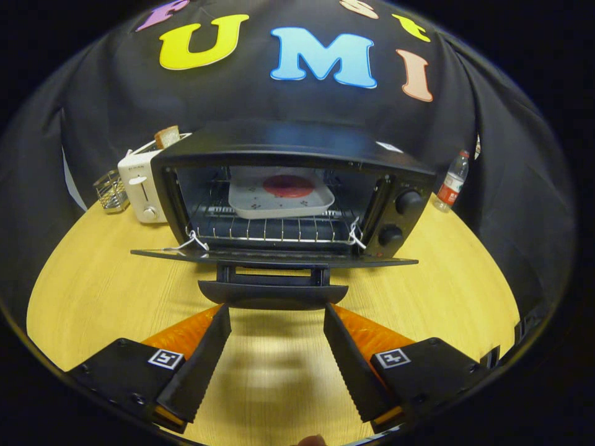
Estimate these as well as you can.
1. Can you estimate how far the white pop-up toaster at [142, 186] is from the black toaster oven at [288, 155]? Measure in m. Round it. Just the number.
0.25
2. Between the white pop-up toaster at [142, 186] and the black toaster oven at [288, 155], which is nearer the lens?
black toaster oven
3. Tell me how far into the scene pixel [173, 205] sits, measured from the camera. Measure in m. Round it. Just the number.
0.18
4. What's the camera depth reading for pixel [220, 323]? Measure in m. Round it. Just the number.
0.12
5. Farther one, pixel [403, 171] or pixel [362, 333]?
pixel [403, 171]
6. Is pixel [395, 256] more in the foreground than pixel [303, 355]?
nope
7. please estimate depth for pixel [409, 331]
Measure in m. Round it. Just the number.
0.20
